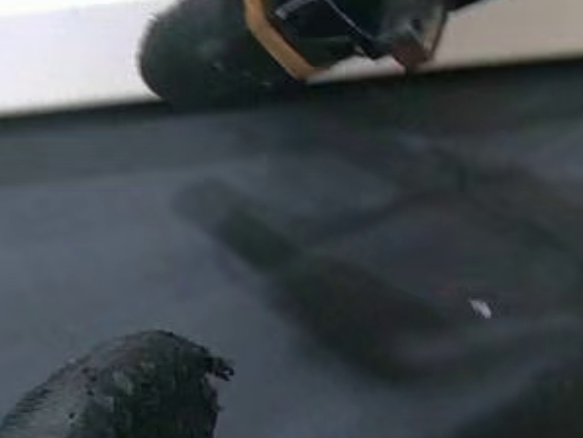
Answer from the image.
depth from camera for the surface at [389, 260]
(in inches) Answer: 8.9
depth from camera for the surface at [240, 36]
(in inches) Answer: 8.4
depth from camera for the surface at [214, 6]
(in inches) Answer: 8.6
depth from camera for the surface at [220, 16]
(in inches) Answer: 8.5
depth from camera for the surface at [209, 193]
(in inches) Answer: 9.7
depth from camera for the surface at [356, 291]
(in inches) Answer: 8.6
